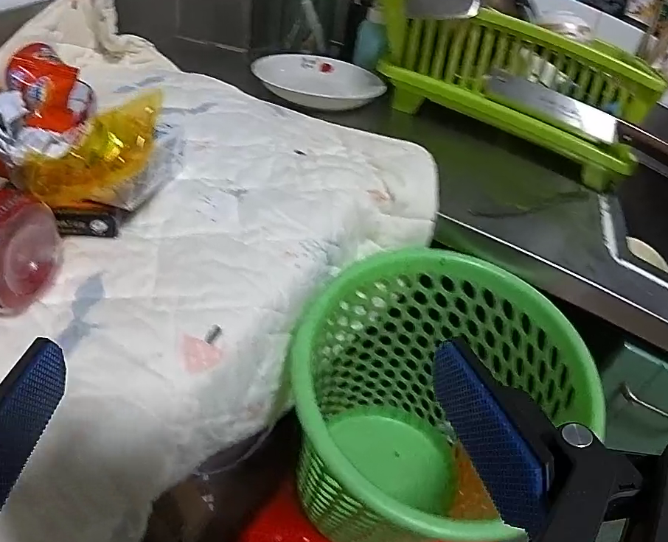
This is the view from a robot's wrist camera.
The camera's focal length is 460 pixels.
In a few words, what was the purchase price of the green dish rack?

The photo cannot show that.

Taking depth into account, what's the distance between the quilt at pixel [245, 191] and the steel counter at pixel [540, 222]? I need it in centimetres. Leave out the unit.

31

Would the steel counter at pixel [540, 222] be more than 23 centimeters from the camera in this shot?

Yes.

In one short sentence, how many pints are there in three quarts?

There are six pints in three quarts.

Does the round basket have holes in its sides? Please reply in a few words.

Yes, it has many holes.

Which one is more in the foreground, the quilt at pixel [245, 191] or the surface at [223, 342]?

surface at [223, 342]

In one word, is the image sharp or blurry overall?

Blurry

